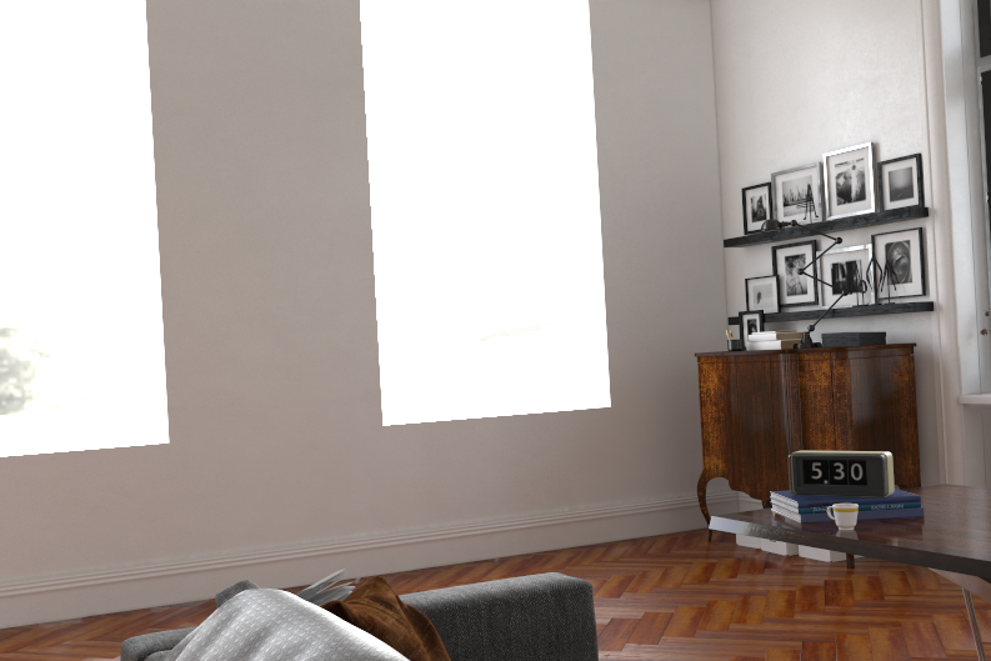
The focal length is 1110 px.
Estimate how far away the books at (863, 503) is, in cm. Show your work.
Opposite edges: (770, 500), (920, 499)
Real size ~ 43.9 cm
Size in the image = sqrt((920 - 770)**2 + (500 - 499)**2) = 150 px
Depth = focal length * real size / size in the image = 1110 * 43.9 / 150 = 324.9 cm
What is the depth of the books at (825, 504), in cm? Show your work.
Opposite edges: (771, 504), (920, 504)
Real size ~ 43.6 cm
Size in the image = 920 - 771 = 149 px
Depth = focal length * real size / size in the image = 1110 * 43.6 / 149 = 324.8 cm
